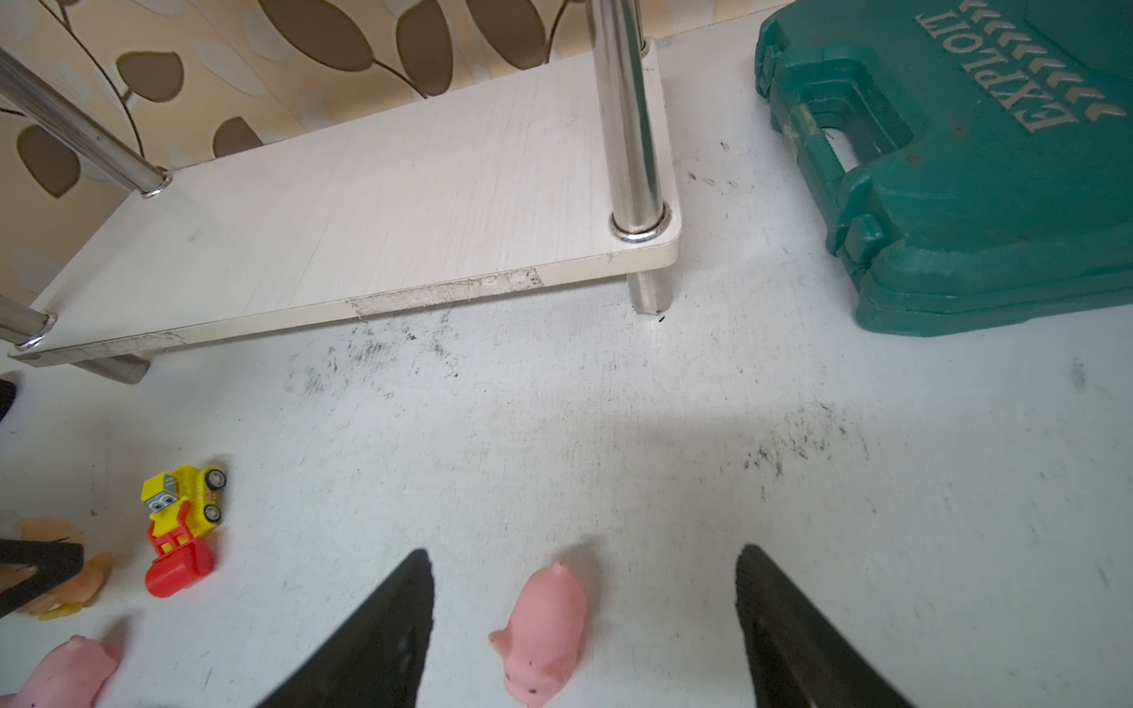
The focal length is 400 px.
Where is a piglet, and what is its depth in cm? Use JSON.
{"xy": [537, 642], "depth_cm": 16.3}
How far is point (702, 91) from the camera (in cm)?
36.1
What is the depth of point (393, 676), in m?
0.08
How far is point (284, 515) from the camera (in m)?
0.26
